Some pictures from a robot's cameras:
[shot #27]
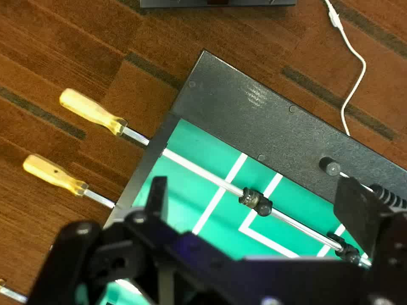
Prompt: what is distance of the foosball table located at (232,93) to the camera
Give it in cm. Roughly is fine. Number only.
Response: 51

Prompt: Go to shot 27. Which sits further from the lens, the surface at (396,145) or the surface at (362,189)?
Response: surface at (396,145)

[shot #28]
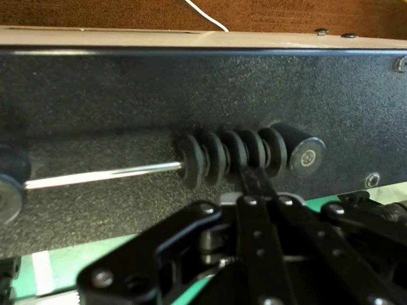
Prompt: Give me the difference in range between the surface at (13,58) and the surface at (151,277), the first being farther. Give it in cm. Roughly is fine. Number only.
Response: 5

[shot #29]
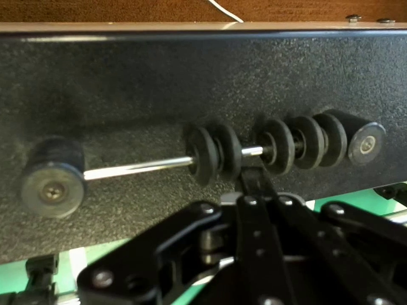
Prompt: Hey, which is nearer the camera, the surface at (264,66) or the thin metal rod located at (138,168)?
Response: thin metal rod located at (138,168)

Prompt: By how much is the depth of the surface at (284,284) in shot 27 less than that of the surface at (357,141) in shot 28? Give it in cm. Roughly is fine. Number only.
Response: 17

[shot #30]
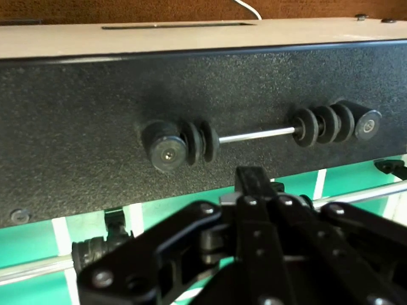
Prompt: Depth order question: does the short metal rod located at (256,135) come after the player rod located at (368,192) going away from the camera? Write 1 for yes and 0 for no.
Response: 0

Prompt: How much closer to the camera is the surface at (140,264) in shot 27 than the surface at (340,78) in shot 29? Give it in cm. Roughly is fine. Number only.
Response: 8

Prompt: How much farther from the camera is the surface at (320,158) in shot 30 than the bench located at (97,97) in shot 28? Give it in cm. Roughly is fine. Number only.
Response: 14

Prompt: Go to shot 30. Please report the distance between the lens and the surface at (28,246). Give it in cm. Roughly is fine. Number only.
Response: 33

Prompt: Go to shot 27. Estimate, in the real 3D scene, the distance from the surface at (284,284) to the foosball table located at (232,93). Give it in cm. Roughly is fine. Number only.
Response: 45

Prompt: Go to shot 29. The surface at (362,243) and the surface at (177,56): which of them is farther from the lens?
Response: surface at (177,56)

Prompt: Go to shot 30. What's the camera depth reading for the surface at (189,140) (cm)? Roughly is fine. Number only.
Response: 22

